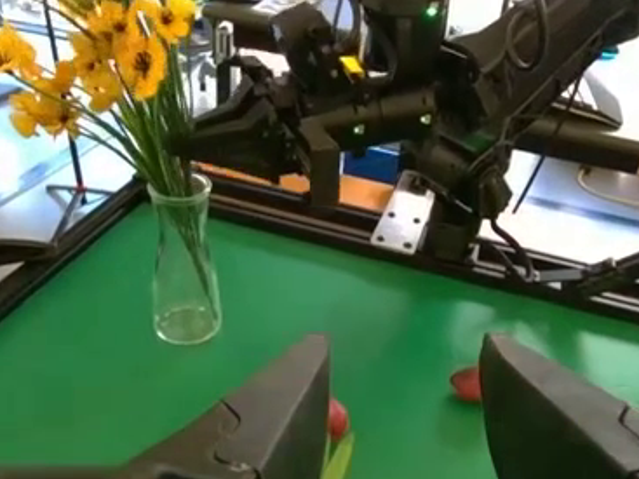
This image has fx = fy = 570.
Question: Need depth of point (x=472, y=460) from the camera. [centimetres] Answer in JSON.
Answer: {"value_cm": 41.0}

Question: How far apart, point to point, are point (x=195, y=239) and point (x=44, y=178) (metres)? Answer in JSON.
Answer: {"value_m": 2.124}

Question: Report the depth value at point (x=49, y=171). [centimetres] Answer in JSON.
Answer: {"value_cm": 236.2}

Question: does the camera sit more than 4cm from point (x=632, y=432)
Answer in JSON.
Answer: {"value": true}

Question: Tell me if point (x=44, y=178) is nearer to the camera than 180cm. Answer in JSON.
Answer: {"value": false}

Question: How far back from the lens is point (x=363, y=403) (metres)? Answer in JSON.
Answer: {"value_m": 0.450}

